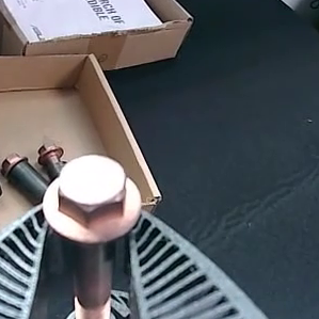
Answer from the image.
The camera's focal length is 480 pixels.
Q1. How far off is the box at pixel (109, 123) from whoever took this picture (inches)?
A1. Somewhere near 15.3 in.

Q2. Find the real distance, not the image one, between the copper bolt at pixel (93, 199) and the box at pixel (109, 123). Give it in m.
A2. roughly 0.287 m

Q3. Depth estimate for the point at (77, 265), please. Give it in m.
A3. Its depth is about 0.115 m.

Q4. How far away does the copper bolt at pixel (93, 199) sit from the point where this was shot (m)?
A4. Close to 0.106 m.

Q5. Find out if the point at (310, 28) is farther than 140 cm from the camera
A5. no

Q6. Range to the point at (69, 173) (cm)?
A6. The point at (69, 173) sits about 11.2 cm away.

